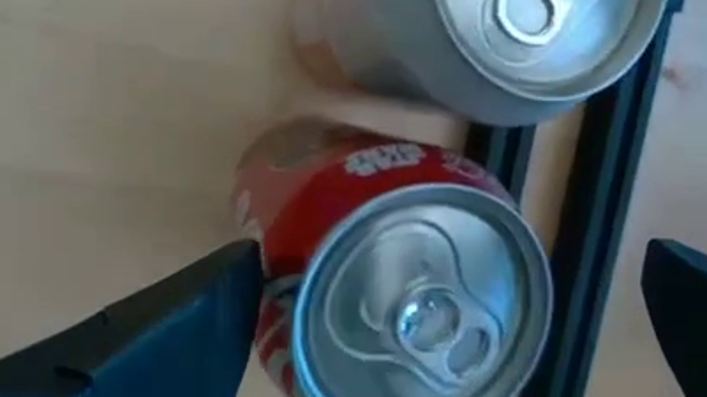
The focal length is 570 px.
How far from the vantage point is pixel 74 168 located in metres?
0.213

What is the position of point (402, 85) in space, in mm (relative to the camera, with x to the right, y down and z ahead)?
(12, -28, 142)

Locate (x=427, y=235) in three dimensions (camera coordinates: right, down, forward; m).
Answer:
(0.015, 0.008, 0.118)

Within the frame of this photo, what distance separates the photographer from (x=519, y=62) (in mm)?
117

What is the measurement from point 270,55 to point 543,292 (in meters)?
0.141

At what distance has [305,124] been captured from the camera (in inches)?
8.80

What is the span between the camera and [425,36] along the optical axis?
119 mm

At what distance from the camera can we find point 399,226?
11.6 centimetres

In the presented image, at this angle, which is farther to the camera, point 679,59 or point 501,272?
point 679,59

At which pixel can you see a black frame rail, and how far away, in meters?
[600, 214], 0.250 meters

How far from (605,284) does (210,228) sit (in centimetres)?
17.4

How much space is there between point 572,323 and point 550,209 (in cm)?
5.2

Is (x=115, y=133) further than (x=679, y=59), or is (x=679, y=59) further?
(x=679, y=59)

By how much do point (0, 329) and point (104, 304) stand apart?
0.110ft

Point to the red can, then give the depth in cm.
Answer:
(409, 314), 11.7 cm

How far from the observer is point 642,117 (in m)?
0.248

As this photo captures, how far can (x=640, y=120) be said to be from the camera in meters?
0.248

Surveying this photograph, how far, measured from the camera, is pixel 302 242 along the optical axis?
0.392ft

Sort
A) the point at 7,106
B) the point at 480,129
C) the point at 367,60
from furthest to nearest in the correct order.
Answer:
the point at 480,129
the point at 7,106
the point at 367,60
